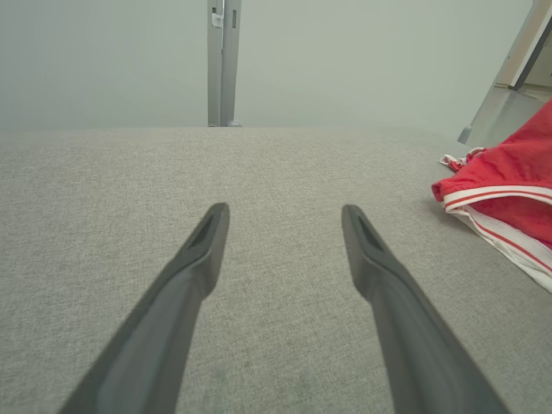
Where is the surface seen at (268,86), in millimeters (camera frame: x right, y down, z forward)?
(-18, -319, 731)

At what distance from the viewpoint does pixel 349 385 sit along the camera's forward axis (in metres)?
0.165

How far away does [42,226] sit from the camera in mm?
210

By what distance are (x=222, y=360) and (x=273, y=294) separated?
0.053 m

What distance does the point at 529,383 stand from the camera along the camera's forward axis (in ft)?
0.619

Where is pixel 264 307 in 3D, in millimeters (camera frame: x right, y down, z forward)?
(-7, 67, 189)

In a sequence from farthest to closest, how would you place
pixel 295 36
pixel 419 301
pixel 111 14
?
pixel 295 36
pixel 111 14
pixel 419 301

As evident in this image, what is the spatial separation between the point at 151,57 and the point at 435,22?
30.89 inches

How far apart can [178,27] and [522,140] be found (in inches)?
24.79

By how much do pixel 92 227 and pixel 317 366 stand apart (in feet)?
0.627

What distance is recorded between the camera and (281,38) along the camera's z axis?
666 millimetres

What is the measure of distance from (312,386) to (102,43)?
68.4 cm

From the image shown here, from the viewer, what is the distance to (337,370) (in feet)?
0.554

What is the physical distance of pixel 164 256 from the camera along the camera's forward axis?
0.206m

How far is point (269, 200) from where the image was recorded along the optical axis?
0.901ft

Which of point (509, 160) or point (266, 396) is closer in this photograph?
point (266, 396)

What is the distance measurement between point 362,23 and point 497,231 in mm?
661

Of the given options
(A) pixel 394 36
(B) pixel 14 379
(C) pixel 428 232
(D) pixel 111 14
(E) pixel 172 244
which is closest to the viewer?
(B) pixel 14 379

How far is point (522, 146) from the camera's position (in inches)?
10.98

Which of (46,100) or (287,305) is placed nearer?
(287,305)

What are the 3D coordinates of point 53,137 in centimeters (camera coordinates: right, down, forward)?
(-26.6, -8.3, 32.5)

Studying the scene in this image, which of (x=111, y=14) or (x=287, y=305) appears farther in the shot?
(x=111, y=14)

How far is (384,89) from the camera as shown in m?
0.858
